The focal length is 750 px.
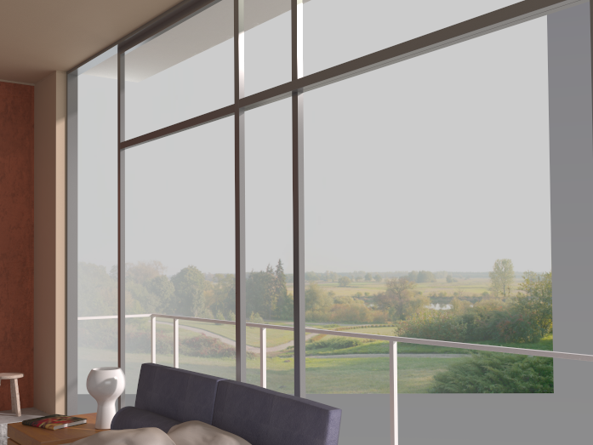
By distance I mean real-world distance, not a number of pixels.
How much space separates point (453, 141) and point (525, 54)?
3427 millimetres

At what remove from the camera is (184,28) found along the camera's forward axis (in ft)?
17.5

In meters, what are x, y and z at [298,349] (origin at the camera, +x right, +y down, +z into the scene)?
(0.01, 0.64, 3.78)

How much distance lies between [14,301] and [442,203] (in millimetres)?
17801

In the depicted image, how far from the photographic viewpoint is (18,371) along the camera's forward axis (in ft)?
21.7

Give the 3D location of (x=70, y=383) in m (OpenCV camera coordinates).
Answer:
(-1.89, 1.34, 6.27)

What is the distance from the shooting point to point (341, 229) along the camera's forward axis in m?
23.1

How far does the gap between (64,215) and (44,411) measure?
169 centimetres

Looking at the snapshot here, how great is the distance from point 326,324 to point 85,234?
26.2ft

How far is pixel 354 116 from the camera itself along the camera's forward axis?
2330 cm

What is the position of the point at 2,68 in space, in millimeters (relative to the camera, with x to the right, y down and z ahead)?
(-2431, -1274, 6325)

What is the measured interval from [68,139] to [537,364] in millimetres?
19214

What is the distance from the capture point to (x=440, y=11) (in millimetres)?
23344

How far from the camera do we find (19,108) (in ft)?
22.2

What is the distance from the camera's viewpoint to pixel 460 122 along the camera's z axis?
23.1m

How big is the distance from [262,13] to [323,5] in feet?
63.4

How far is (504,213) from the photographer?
75.0 ft

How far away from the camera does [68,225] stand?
635 cm
